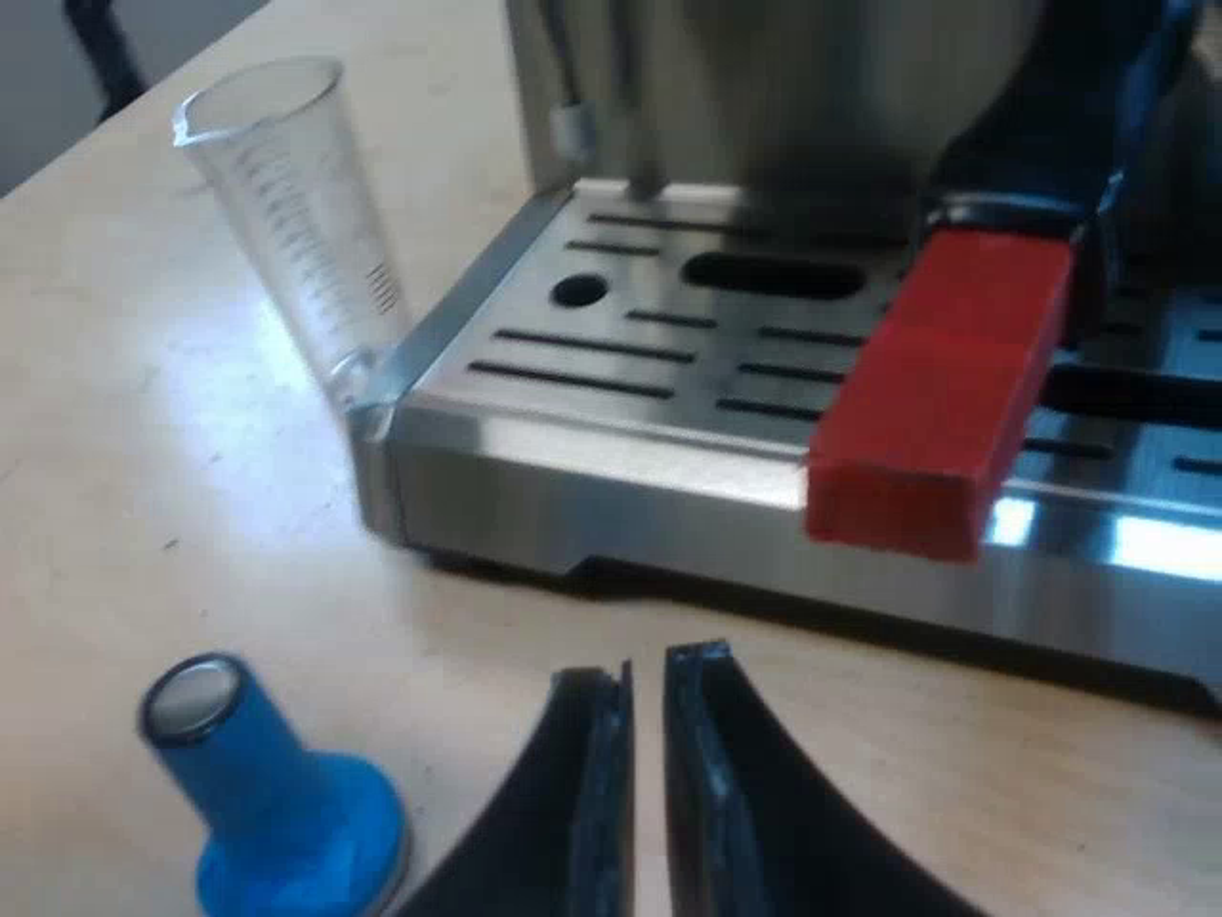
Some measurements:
### At what distance from the camera does the espresso machine appear?
31.7 cm

### Across, is the red block bigger than 0.9 cm? Return a boolean.
True

### whats closer to the camera the blue tamper or the red block
The red block

